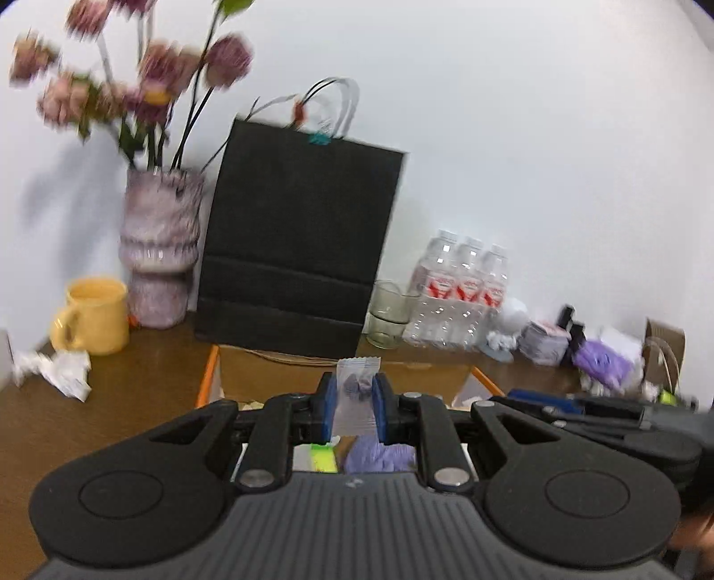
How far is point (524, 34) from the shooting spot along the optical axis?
0.495 meters

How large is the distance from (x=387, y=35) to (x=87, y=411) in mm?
720

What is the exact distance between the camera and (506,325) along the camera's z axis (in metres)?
0.652

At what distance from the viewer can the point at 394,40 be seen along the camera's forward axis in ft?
1.545

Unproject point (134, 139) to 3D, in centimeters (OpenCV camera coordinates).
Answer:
(-30.4, -21.8, 34.6)

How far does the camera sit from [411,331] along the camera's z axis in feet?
2.074

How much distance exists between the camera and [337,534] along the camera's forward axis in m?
0.044

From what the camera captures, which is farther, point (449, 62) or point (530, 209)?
point (530, 209)

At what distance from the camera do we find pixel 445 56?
19.58 inches

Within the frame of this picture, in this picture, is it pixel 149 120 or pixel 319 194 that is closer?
pixel 149 120

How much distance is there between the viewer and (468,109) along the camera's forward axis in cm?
54.4

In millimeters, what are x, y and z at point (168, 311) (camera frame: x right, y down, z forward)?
(-293, 20, 460)

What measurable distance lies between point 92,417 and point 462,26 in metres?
0.858

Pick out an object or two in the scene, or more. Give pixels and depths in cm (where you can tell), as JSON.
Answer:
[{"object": "black paper bag", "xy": [299, 249], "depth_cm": 46.4}, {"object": "flower vase", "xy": [156, 249], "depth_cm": 40.5}, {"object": "small clear sachet", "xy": [357, 379]}, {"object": "yellow mug", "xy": [93, 316], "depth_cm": 32.6}, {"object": "orange-edged cardboard box", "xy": [209, 379], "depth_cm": 27.2}]

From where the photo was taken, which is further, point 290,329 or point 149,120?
point 290,329

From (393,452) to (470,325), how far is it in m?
0.451

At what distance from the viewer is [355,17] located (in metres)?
0.442

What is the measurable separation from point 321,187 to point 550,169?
533 mm
